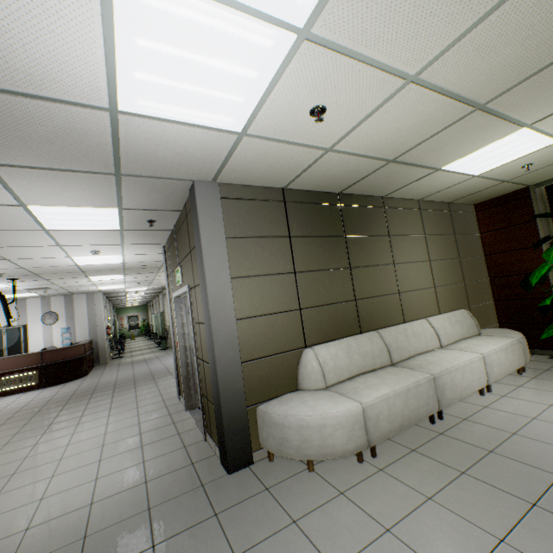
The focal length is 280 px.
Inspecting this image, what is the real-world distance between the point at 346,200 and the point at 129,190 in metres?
3.07

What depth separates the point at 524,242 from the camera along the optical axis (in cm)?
553

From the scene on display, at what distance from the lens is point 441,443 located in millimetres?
2982

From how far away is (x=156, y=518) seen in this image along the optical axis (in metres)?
2.46

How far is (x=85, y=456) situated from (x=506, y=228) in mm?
8455

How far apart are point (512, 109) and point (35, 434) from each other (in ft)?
27.2

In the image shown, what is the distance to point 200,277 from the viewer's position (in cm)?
332

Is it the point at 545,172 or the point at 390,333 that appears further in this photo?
the point at 545,172

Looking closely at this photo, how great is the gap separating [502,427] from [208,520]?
3252 millimetres

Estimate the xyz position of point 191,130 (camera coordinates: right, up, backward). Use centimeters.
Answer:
(-72, 124, -235)

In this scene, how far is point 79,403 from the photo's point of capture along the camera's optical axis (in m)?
6.61

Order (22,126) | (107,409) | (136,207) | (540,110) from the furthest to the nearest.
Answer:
(107,409), (136,207), (540,110), (22,126)

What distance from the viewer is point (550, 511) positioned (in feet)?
6.51

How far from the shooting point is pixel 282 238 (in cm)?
373

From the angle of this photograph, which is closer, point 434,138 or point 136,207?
point 434,138

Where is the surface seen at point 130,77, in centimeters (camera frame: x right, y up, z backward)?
(-92, 126, -175)

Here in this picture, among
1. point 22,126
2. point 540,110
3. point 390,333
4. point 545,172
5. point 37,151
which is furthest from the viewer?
point 545,172

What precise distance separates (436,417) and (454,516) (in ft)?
5.45

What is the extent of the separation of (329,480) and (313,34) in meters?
3.55

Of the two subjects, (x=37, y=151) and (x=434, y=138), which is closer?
(x=37, y=151)

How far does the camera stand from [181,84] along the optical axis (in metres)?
1.86

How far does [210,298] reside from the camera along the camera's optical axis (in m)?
3.13

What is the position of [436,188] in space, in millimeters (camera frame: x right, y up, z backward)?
(2767, 1514, -4773)
